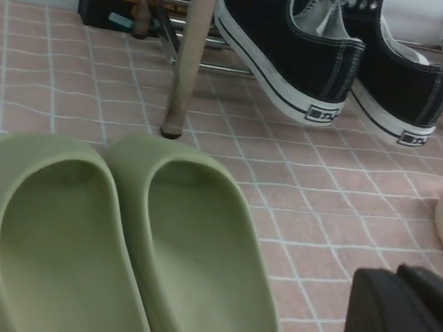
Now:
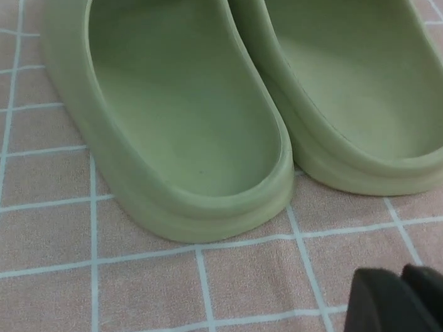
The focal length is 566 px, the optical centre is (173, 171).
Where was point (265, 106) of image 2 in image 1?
[139, 315]
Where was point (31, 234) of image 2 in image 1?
out of view
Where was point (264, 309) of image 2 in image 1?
out of view
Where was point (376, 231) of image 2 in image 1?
out of view
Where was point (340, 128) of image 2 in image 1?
out of view
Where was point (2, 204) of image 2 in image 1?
out of view
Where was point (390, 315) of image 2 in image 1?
on the gripper
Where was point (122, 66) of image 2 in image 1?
[21, 244]
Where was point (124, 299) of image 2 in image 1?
out of view
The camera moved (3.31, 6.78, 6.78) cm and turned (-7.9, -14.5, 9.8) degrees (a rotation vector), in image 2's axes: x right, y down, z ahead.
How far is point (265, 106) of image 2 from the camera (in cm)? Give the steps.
Same point in image 1: (139, 315)
Lens distortion: small
Corrected for the turn = (139, 315) rotated by (7.9, 14.5, -9.8) degrees = (301, 228)
Parallax in y = 228 − 106 = 122 px
Pixels from centre = 228 − 171 = 57 px
Depth = (focal length × move down − pixels from centre × move ahead) ÷ parallax = (566 × 6.78 − 57 × 6.78) ÷ 122 = (3837.48 − 386.46) ÷ 122 = 3451.02 ÷ 122 = 28.3 cm
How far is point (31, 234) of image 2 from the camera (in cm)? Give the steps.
Same point in image 1: out of view, so can't triangulate
Estimated depth ≈ 27.1 cm
